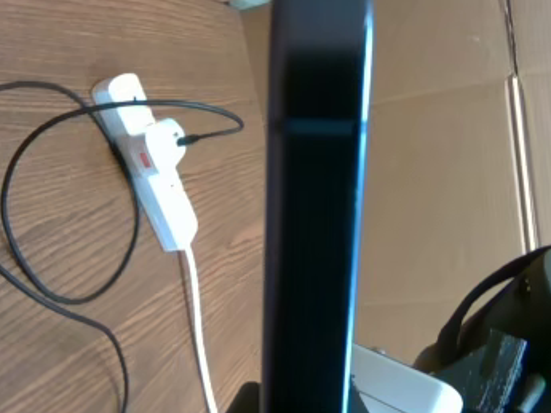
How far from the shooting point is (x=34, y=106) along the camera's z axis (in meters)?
0.46

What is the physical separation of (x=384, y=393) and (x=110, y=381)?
0.42m

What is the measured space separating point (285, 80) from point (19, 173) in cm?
44.0

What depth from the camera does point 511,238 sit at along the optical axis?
91.3cm

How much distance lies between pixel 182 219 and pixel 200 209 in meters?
0.10

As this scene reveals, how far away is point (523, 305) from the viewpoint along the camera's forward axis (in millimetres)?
205

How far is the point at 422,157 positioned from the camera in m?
0.93

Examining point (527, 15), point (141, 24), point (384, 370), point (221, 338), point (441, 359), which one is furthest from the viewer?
point (527, 15)

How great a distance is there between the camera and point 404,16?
0.90 metres

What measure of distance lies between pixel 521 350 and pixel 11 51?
1.463ft

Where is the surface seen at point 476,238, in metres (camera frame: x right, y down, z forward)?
(0.362, 0.058, 0.930)

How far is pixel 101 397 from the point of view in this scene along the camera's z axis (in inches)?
18.99

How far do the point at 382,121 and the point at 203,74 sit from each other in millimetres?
342

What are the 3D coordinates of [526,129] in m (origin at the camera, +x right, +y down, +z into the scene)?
(0.421, -0.128, 0.872)

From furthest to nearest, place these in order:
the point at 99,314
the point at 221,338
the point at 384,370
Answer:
the point at 221,338 → the point at 99,314 → the point at 384,370

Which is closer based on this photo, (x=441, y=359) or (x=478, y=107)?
(x=441, y=359)

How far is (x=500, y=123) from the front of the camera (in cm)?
88.2

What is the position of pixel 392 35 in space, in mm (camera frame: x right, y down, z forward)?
(202, -295, 907)

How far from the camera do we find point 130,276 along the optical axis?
550 millimetres

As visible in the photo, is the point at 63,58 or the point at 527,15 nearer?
the point at 63,58

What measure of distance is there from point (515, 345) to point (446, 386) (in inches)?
2.87

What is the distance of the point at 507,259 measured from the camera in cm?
92.2

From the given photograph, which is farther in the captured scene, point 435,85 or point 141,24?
point 435,85
